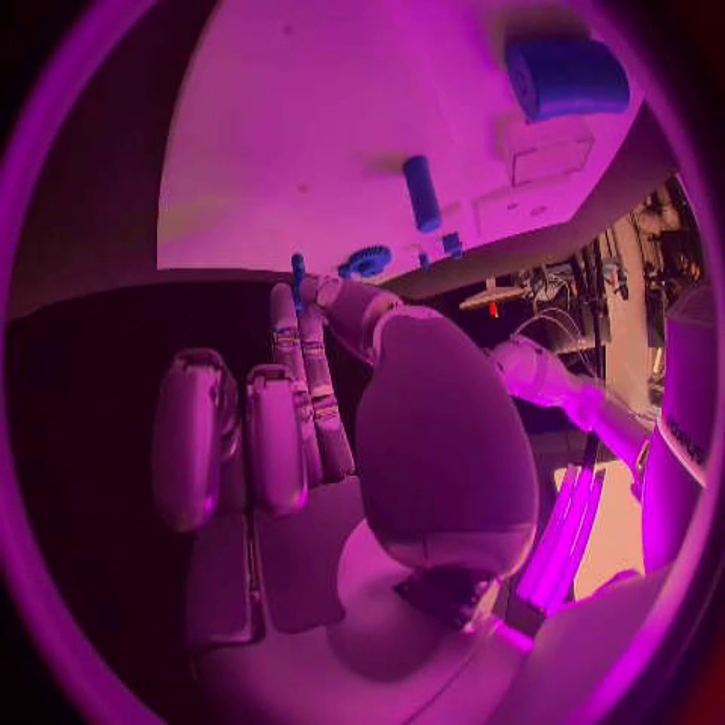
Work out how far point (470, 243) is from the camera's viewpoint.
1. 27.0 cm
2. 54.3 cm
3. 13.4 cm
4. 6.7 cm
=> 1
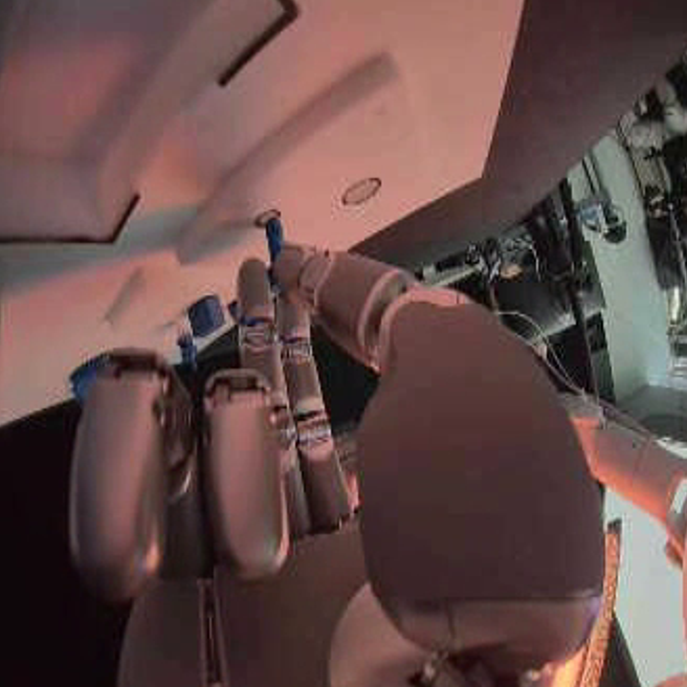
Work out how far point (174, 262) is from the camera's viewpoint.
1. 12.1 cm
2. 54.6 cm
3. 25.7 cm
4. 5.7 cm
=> 1
